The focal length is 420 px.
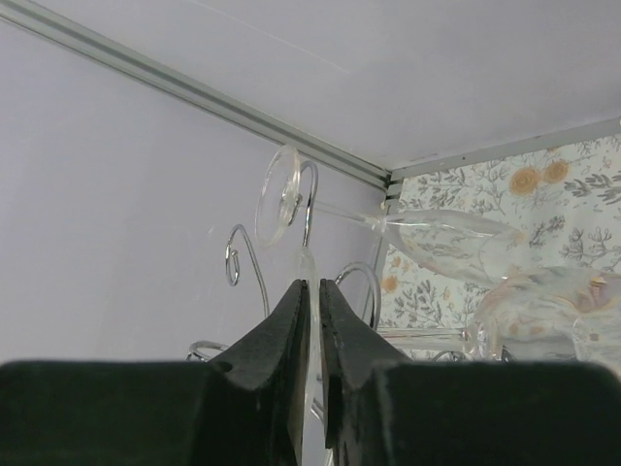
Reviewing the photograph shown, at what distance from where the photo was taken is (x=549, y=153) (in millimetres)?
504

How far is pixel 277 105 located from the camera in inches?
25.25

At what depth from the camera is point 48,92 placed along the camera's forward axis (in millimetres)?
564

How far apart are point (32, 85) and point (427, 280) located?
0.602 metres

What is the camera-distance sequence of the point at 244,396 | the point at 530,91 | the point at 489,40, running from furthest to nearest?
the point at 530,91, the point at 489,40, the point at 244,396

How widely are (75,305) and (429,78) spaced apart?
54.5 centimetres

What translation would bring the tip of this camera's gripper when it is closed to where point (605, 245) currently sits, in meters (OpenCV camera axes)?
(0.297, -0.008, 0.266)

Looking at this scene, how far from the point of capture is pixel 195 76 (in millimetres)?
613

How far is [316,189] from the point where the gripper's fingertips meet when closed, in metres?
0.616

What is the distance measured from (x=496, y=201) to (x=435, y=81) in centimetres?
18.3

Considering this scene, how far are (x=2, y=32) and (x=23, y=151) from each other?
151 mm

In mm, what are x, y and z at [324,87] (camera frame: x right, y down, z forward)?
(19, -190, 552)

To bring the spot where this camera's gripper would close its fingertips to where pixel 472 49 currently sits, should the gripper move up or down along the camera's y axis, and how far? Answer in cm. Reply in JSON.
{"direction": "up", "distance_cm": 20.1}

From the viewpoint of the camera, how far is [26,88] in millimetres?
553

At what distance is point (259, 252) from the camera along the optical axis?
70.3 cm

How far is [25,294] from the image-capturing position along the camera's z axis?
551mm

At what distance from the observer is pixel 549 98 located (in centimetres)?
45.6

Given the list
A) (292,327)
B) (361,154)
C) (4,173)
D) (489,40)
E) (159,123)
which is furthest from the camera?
(361,154)

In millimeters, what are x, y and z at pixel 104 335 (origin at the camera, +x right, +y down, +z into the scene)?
(-292, 145, 594)

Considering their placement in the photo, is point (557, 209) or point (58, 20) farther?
point (58, 20)

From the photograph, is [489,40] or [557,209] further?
[557,209]

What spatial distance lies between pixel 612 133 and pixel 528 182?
10.1 centimetres

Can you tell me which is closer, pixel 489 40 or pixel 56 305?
pixel 489 40

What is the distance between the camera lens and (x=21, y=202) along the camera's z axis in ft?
1.808

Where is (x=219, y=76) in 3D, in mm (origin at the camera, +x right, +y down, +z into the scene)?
(-128, -221, 594)

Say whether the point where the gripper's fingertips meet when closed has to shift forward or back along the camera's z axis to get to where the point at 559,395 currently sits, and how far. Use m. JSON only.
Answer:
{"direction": "back", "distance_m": 0.118}

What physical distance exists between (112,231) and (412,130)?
18.04 inches
